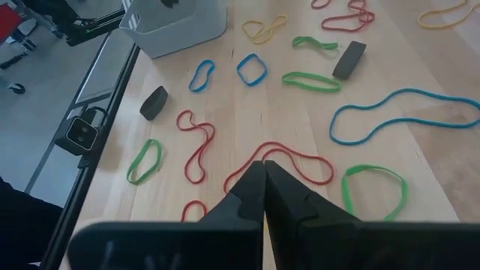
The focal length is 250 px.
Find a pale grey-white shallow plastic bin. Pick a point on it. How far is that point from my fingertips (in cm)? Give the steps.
Where the fingertips would meet: pixel (262, 175), depth ≈ 10.9 cm
Pale grey-white shallow plastic bin: pixel (166, 29), depth ≈ 44.7 cm
Ahead = object depth - fingertip depth = 44.7 - 10.9 = 33.8 cm
Right of the fingertips ≈ -14.4 cm
Down from the fingertips ≈ -21.0 cm
Straight-line distance = sqrt(ahead^2 + right^2 + down^2) = sqrt(33.8^2 + (-14.4)^2 + (-21.0)^2) = 42.3 cm
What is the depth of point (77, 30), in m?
0.71
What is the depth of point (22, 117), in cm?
266.2
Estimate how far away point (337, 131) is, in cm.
27.0
